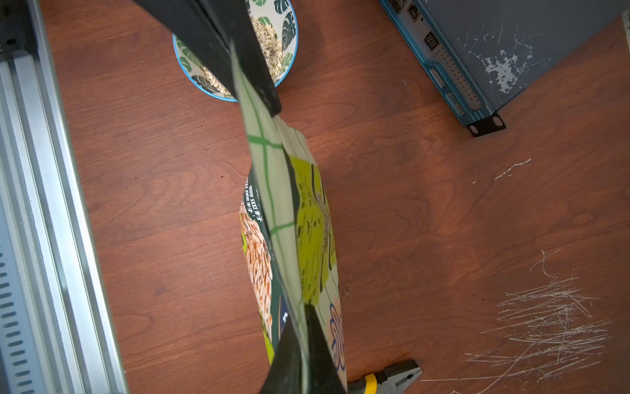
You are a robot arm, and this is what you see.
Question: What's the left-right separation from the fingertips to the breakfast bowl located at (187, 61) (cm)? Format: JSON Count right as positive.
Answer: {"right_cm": -12.0}

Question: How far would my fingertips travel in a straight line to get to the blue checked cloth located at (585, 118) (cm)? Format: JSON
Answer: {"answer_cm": null}

